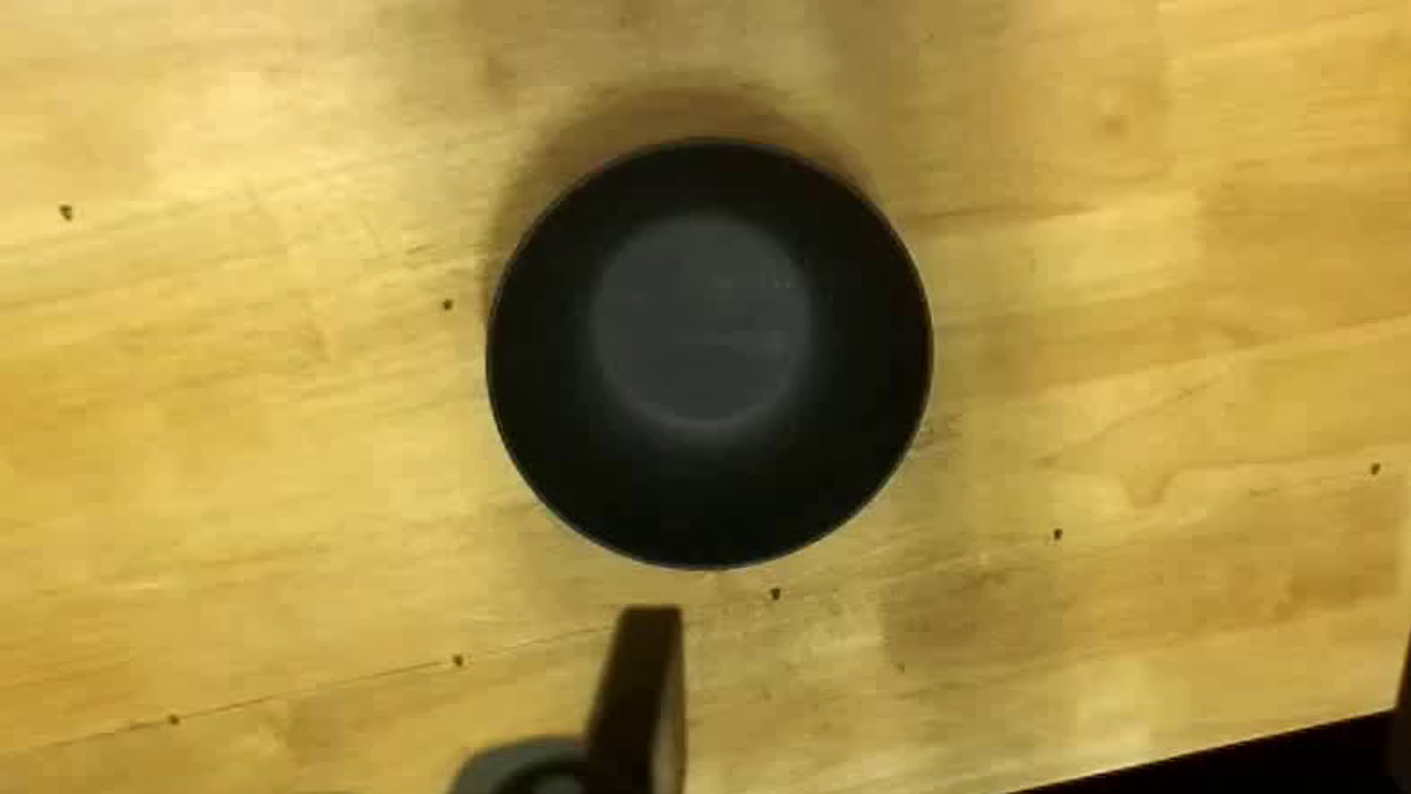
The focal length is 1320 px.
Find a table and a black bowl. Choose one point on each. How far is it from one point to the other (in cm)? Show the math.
Table: at (1271, 390), depth ≈ 58.8 cm
Black bowl: at (708, 358), depth ≈ 53.8 cm
Difference in the image plane ≈ 24.8 cm
Depth difference = 58.8 - 53.8 = 5.0 cm
Total distance = √(difference in the image plane² + depth difference²) = √(24.8² + 5.0²) = 25.3 cm
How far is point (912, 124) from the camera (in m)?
0.519
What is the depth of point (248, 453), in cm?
54.3
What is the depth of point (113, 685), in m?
0.581
